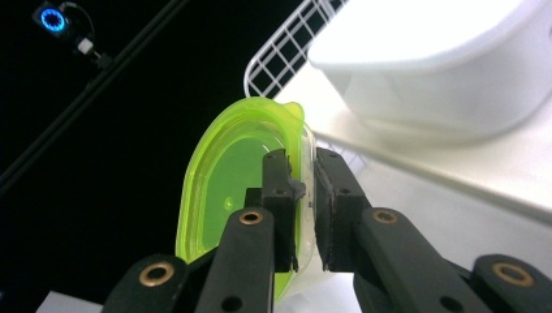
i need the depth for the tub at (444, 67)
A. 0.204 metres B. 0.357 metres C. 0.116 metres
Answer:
C.
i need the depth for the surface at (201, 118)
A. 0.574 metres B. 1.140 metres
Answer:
B.
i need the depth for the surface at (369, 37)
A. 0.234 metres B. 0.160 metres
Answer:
B.
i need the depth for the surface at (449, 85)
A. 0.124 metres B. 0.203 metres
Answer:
A.
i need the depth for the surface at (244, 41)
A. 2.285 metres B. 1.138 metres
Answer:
B.
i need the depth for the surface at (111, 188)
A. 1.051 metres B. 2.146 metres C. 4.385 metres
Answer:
A.
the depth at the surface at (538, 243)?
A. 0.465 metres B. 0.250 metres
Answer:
B.
